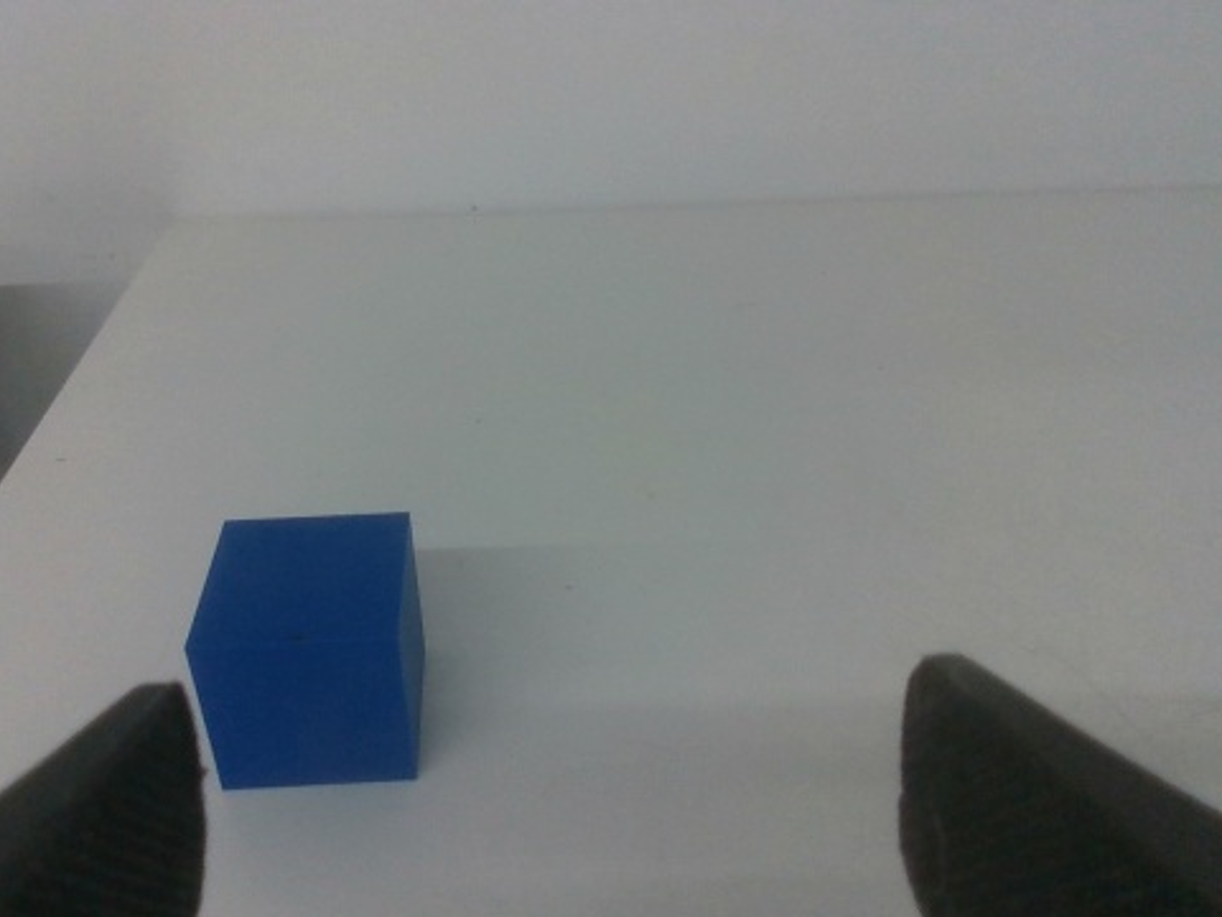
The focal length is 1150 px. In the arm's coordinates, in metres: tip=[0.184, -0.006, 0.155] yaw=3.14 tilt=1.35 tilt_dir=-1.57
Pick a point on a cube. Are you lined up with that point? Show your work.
Cube: at (311, 648)
Where the gripper would land if it went straight down: below the image
Offset right in the image ~ -0.055 m
Offset up in the image ~ 0.117 m
Image right, in the arm's axes = (cos(yaw), sin(yaw)) = (cos(3.14), sin(3.14)) = (-1.000, 0.002)
Image up, in the arm's axes = (-sin(yaw), cos(yaw)) = (-0.002, -1.000)
Move = offset right * image right + offset up * image up = -0.055 * (-1.000, 0.002) + 0.117 * (-0.002, -1.000) = (0.055, -0.117) m
Target = tip + move = (0.184, -0.006) + (0.055, -0.117) = (0.239, -0.123) m
Distance to move = sqrt(0.055**2 + (-0.117)**2) = 0.129 m
Lined up (within 0.02 m)? 0.129 >= 0.02, so no
